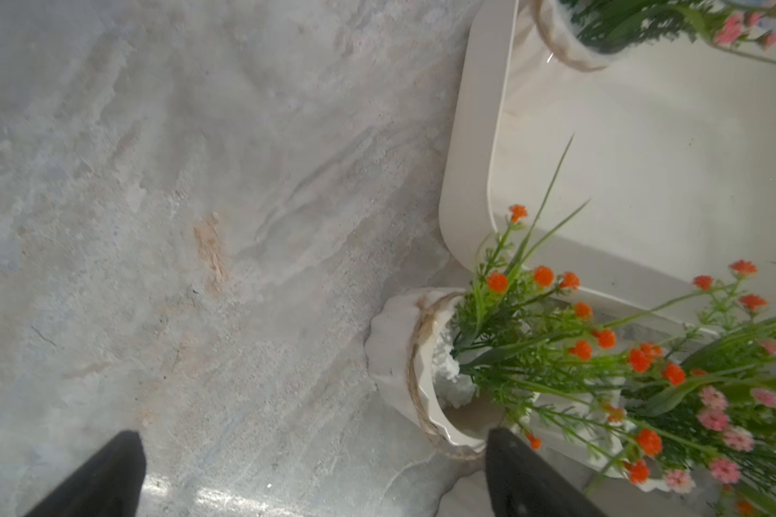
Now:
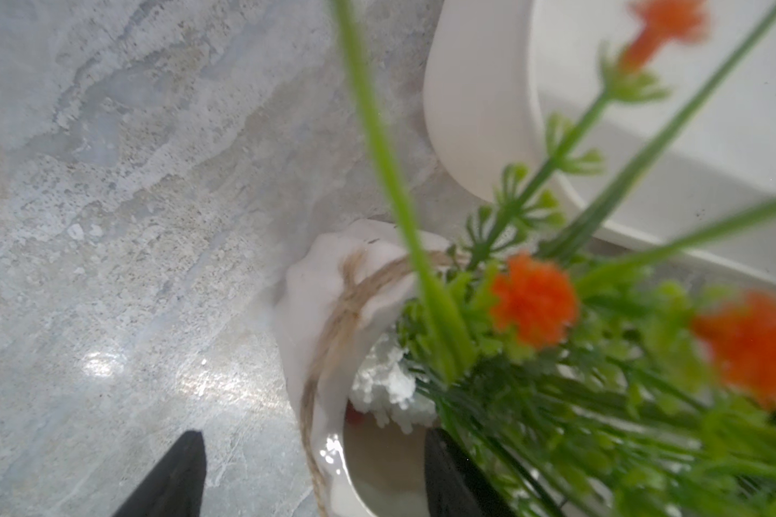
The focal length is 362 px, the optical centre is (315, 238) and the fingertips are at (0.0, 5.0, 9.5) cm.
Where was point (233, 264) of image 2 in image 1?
[340, 317]
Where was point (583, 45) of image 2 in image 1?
[517, 191]
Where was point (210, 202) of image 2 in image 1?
[328, 281]
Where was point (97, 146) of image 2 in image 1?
[274, 252]
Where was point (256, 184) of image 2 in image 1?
[352, 271]
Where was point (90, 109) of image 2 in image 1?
[272, 234]
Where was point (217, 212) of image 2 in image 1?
[332, 286]
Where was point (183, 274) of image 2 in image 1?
[313, 323]
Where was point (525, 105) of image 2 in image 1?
[488, 220]
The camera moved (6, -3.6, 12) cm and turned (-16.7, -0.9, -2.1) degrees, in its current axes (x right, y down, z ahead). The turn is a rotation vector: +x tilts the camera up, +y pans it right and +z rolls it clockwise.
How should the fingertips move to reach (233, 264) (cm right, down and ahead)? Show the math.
Same point in image 1: (340, 317)
Lens distortion: small
With the camera's turn undone = (340, 317) rotated by (16.7, 0.9, 2.1) degrees = (344, 211)
Shift in x = 344 − 233 = 111 px
Pixels from centre = 344 − 315 = 29 px
Depth = (focal length × move right − pixels from centre × move ahead) ÷ shift = (362 × 6 − 29 × 12) ÷ 111 = (2172 − 348) ÷ 111 = 1824 ÷ 111 = 16.4 cm
Right of the camera = (x − centre x) × depth ÷ focal length = (233 − 315) × 16.4 ÷ 362 = -3.7 cm
Down from the camera = (y − centre y) × depth ÷ focal length = (264 − 238) × 16.4 ÷ 362 = 1.2 cm
Offset = (right, down, depth) − fingertips = (-3.7, 1.2, 16.4) − (0.0, 5.0, 9.5) = (-3.7, -3.8, 6.9) cm
Would the fingertips close on that exact spot? no
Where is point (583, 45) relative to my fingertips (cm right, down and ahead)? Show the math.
Same point in image 1: (517, 191)
Lens distortion: small, but non-square pixels can throw off triangulation
Estimated depth ≈ 17.5 cm
Right of the camera ≈ 13.0 cm
Down from the camera ≈ -8.8 cm
Offset = (right, down, depth) − fingertips = (13.0, -8.8, 17.5) − (0.0, 5.0, 9.5) = (13.0, -13.8, 8.0) cm
Would the fingertips close on that exact spot? no
